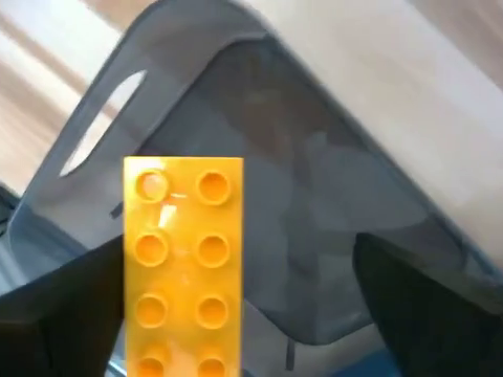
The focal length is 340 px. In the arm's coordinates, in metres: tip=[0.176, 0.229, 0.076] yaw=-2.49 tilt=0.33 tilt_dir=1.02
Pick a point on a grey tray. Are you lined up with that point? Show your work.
Grey tray: at (315, 230)
Spot straight below the gripper: (247, 248)
Gap right in the picture ≈ 0.023 m
Gap up in the picture ≈ -0.046 m (measured in the arm's xy plane; from this camera angle, the point appears above the landing spot)
Picture right, in the arm's axes = (cos(yaw), sin(yaw)) = (cos(-2.49), sin(-2.49)) = (-0.795, -0.606)
Picture up, in the arm's axes = (-sin(yaw), cos(yaw)) = (0.606, -0.795)
Move = gap right × picture right + gap up × picture up = 0.023 × (-0.795, -0.606) + (-0.046) × (0.606, -0.795) = (-0.046, 0.023) m
Target = tip + move = (0.176, 0.229) + (-0.046, 0.023) = (0.130, 0.252) m
Length of the move = √((-0.046)² + 0.023²) = 0.051 m
Lined up (within 0.02 m)? 0.051 ≥ 0.02, so no
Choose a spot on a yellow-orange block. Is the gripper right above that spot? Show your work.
Yellow-orange block: at (184, 261)
Spot straight below the gripper: (247, 248)
Gap right in the picture ≈ -0.012 m
Gap up in the picture ≈ 0.009 m (measured in the arm's xy plane; from this camera angle, the point appears below the landing spot)
Picture right, in the arm's axes = (cos(yaw), sin(yaw)) = (cos(-2.49), sin(-2.49)) = (-0.795, -0.606)
Picture up, in the arm's axes = (-sin(yaw), cos(yaw)) = (0.606, -0.795)
Move = gap right × picture right + gap up × picture up = -0.012 × (-0.795, -0.606) + 0.009 × (0.606, -0.795) = (0.015, 0.000) m
Target = tip + move = (0.176, 0.229) + (0.015, 0.000) = (0.191, 0.229) m
Length of the move = √(0.015² + 0.000²) = 0.015 m
Lined up (within 0.02 m)? 0.015 < 0.02, so yes
